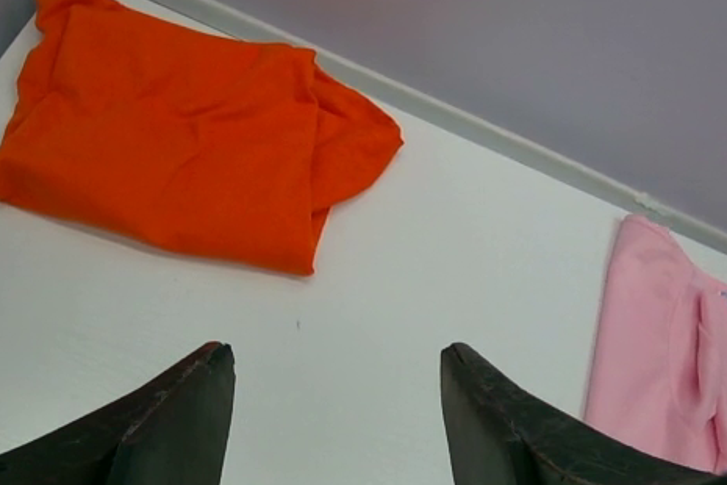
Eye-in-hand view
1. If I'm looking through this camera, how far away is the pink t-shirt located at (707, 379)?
I'd estimate 547 millimeters.
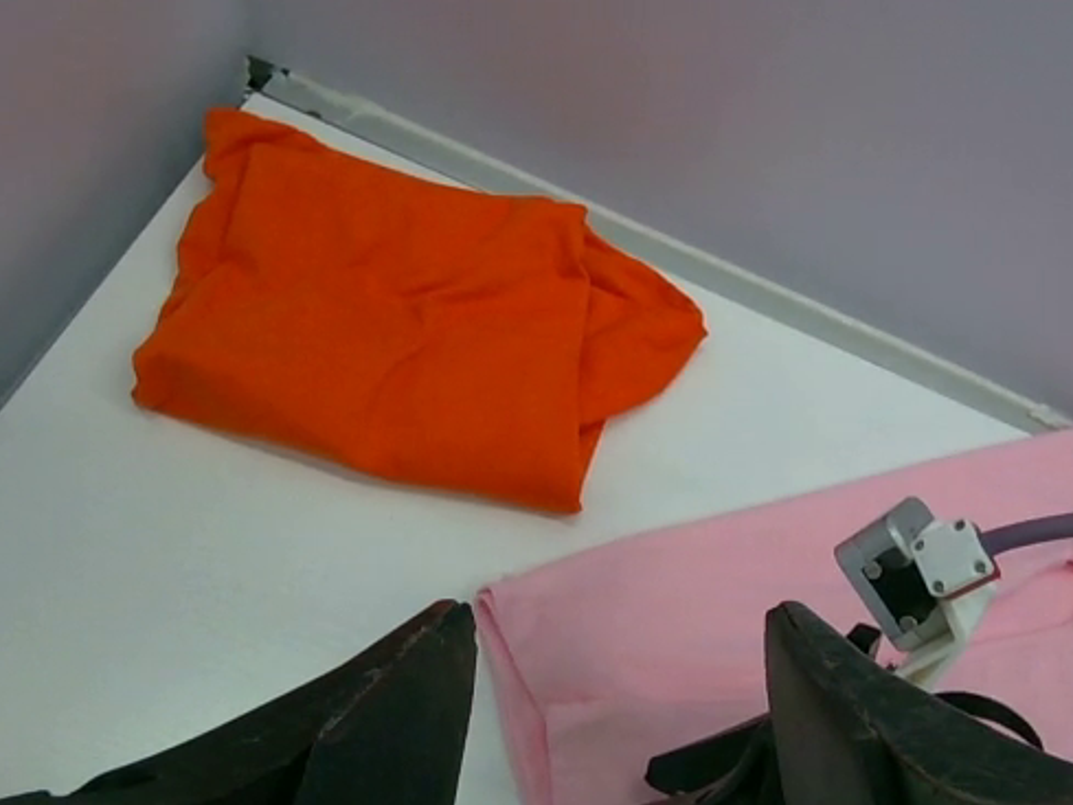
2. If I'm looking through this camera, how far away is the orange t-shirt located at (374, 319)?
I'd estimate 460 millimeters.
